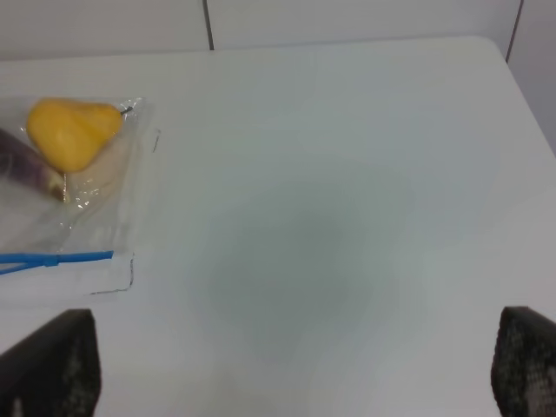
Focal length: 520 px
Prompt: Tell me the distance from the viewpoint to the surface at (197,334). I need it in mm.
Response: 423

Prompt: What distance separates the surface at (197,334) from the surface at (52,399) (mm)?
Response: 331

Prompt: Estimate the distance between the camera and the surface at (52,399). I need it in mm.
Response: 99

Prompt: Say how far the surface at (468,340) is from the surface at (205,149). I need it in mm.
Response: 329

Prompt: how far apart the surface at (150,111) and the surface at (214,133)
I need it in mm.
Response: 93

